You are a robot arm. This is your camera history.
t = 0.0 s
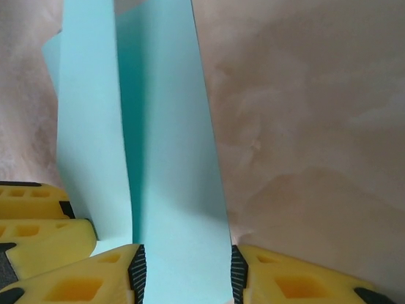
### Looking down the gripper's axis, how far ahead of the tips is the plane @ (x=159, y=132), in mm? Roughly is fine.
26 mm

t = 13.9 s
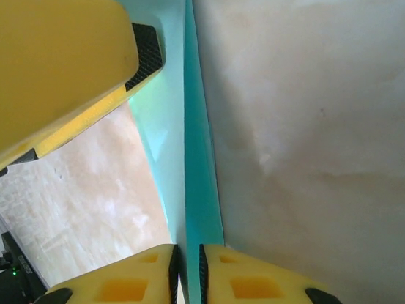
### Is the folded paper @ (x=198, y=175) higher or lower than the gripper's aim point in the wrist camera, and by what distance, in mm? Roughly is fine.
up: 23 mm

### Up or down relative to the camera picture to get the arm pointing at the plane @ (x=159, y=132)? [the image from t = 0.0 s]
up

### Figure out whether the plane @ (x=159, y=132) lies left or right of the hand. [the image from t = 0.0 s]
left

